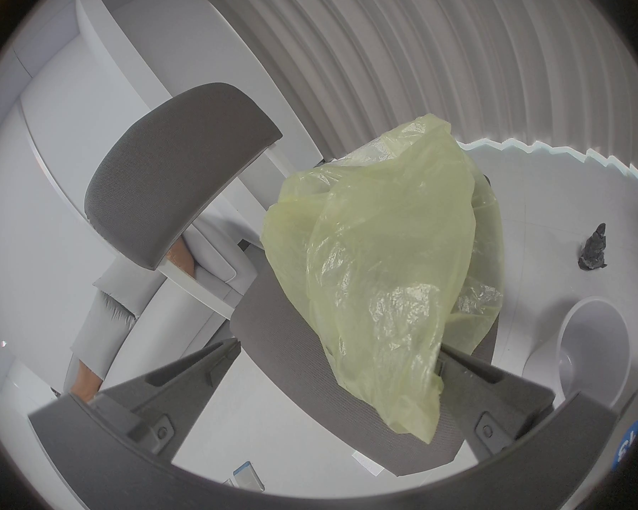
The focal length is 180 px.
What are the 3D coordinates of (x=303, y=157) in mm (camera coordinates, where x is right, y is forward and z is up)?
(-164, 1778, 1013)

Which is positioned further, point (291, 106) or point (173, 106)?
point (291, 106)

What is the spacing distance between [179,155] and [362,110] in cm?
150.6

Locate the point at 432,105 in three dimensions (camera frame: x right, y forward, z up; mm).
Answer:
(748, 867, 977)

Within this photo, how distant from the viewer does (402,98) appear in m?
0.972

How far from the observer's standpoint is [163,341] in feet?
2.237

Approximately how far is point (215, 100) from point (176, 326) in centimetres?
92.2

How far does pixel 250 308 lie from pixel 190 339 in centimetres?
78.1

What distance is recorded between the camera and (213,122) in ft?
0.863

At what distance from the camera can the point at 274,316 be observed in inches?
9.91

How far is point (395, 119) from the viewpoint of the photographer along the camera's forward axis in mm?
1116

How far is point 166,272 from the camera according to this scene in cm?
26.6

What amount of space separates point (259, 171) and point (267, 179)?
10.7cm

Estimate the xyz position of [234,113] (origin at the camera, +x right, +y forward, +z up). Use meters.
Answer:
(-0.167, 0.286, 0.277)

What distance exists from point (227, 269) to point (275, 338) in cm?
69.7

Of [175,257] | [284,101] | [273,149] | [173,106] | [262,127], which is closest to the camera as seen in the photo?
[173,106]

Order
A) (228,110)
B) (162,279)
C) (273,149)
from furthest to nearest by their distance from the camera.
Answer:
(162,279), (273,149), (228,110)

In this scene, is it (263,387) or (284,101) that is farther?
(284,101)

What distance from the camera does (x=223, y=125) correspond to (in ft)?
0.902

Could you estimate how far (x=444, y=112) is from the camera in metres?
0.874

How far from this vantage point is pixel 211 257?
0.764m

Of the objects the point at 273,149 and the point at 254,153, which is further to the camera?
the point at 273,149

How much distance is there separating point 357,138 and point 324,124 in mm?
366
